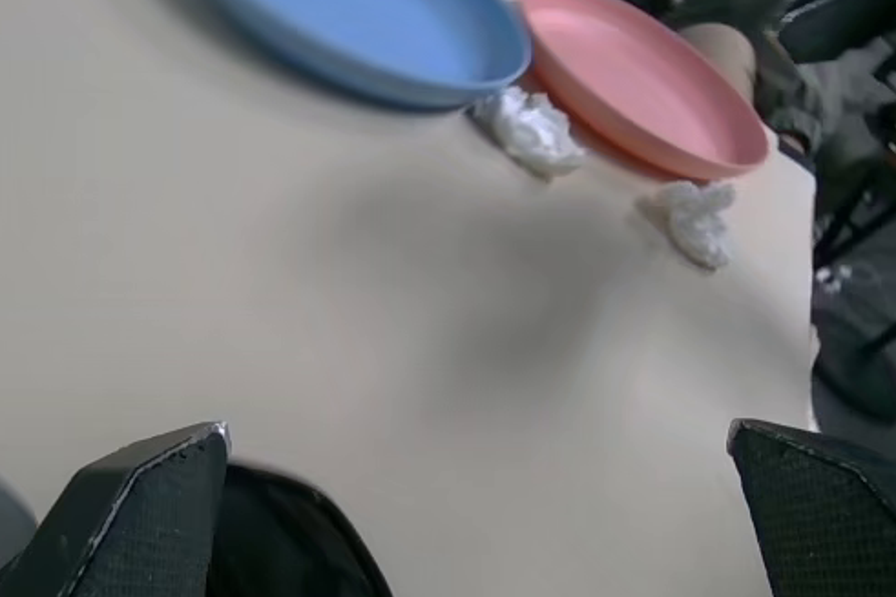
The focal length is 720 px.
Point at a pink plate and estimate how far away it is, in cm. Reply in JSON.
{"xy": [610, 62], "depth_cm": 50.3}
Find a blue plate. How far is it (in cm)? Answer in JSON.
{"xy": [424, 30], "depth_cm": 40.6}
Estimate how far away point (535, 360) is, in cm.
27.2
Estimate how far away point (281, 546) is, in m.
0.171
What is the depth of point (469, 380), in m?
0.248
